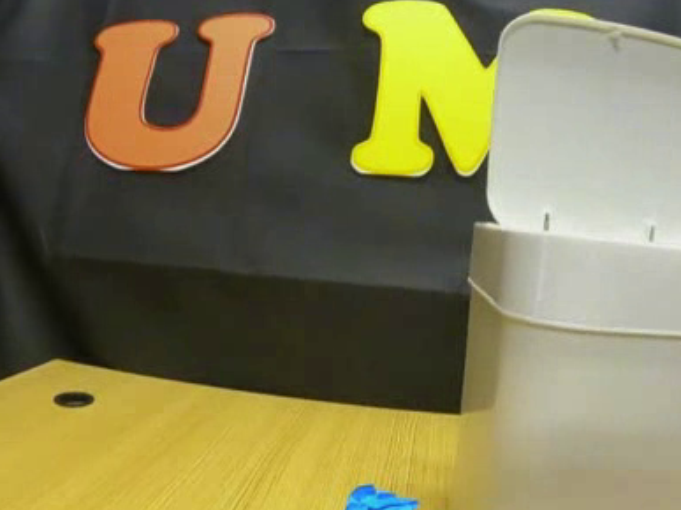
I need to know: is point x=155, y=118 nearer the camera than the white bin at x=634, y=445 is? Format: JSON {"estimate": false}
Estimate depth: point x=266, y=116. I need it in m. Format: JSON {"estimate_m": 0.762}
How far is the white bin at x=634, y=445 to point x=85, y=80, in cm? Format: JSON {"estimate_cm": 88.8}
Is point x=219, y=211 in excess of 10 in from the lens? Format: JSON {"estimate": true}
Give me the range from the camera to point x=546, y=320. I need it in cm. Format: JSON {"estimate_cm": 22.3}
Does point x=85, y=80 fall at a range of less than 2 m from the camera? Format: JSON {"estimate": true}
